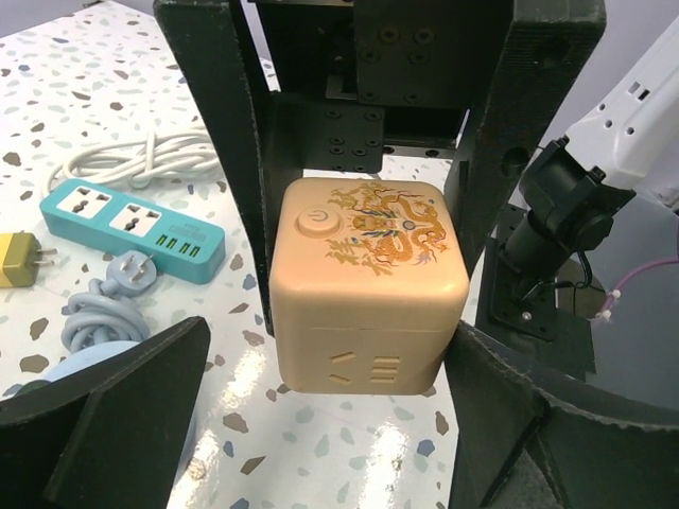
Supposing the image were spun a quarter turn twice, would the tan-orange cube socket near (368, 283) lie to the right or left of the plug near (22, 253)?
Left
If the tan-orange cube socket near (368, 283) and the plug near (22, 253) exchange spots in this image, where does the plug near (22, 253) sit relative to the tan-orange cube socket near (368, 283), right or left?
Right
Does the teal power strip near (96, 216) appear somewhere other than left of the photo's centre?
No
